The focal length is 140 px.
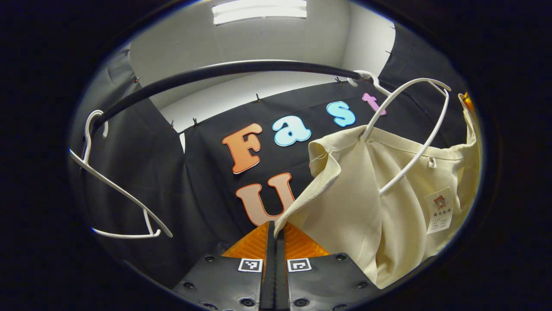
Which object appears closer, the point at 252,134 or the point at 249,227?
the point at 249,227

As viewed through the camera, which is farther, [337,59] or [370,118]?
[337,59]

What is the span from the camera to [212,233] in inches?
24.12

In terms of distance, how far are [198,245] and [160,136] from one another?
2.341 ft

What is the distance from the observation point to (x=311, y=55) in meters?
1.580

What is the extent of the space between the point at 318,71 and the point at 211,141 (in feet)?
2.810

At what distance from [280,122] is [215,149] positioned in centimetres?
47.0

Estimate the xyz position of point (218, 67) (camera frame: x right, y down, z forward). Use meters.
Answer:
(-0.066, -0.117, 0.119)

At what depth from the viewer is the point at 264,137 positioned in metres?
0.844

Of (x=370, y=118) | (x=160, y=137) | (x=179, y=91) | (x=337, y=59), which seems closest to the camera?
(x=160, y=137)

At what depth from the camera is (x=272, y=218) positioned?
26.49 inches

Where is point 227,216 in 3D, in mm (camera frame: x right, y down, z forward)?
(-282, 393, 693)

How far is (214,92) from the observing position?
1384 millimetres

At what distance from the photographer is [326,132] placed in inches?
31.38

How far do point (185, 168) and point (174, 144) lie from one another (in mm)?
203

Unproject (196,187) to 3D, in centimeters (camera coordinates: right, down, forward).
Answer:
(-49.6, 22.0, 73.6)

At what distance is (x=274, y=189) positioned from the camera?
0.730 meters

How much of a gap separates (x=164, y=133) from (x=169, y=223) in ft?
1.997

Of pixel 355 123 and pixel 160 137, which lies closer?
pixel 160 137

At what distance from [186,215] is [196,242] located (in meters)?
0.176

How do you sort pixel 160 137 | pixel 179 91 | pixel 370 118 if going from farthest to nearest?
pixel 179 91
pixel 370 118
pixel 160 137

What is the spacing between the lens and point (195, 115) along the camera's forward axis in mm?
1242

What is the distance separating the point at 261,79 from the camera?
5.049 feet
